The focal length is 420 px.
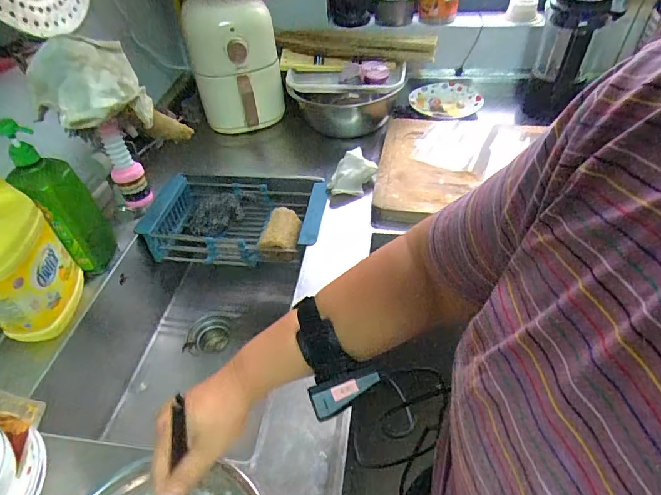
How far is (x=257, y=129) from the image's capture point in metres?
1.142

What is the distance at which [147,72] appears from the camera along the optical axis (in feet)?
3.553

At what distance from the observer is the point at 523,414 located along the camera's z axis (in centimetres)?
20.6

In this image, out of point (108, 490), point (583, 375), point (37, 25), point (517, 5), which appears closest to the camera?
point (583, 375)

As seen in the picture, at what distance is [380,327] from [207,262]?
61.6 cm

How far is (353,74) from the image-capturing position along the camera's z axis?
3.422 feet

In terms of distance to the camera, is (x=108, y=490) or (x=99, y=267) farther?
(x=99, y=267)

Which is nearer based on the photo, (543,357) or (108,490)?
(543,357)

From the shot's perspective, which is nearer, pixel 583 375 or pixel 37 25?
pixel 583 375

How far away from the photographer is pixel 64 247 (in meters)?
0.706

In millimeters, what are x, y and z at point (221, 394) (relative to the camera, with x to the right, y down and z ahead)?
(-98, 132, 377)

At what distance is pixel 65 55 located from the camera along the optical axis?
1.810 ft

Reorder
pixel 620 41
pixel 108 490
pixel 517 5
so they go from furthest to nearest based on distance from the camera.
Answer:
pixel 517 5 → pixel 620 41 → pixel 108 490

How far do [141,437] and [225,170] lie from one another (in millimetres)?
628

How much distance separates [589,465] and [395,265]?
0.238 meters

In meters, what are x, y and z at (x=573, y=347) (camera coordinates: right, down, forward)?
(0.109, 0.045, 0.188)

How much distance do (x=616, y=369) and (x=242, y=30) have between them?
1063mm

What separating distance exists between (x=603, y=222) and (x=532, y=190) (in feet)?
0.211

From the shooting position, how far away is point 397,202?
84.2 centimetres

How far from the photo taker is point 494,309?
0.838 feet

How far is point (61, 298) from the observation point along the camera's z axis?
26.55 inches

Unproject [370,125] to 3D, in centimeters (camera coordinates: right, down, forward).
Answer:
(10.4, -31.5, 108.7)

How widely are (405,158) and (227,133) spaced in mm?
505
